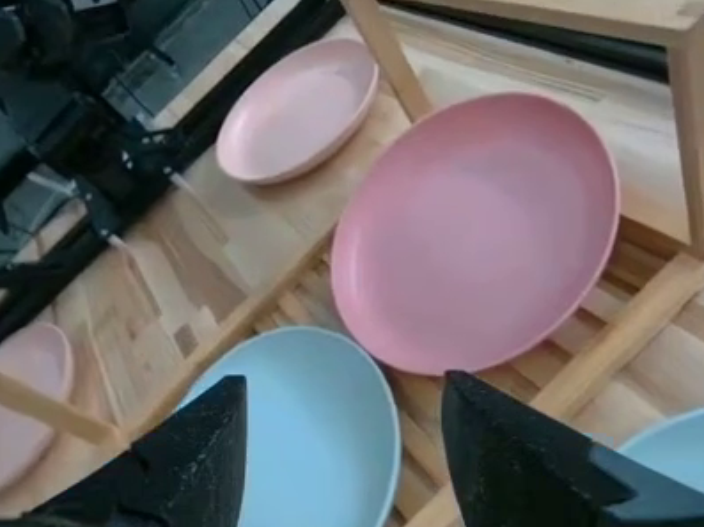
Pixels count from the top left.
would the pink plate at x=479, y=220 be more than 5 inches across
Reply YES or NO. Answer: YES
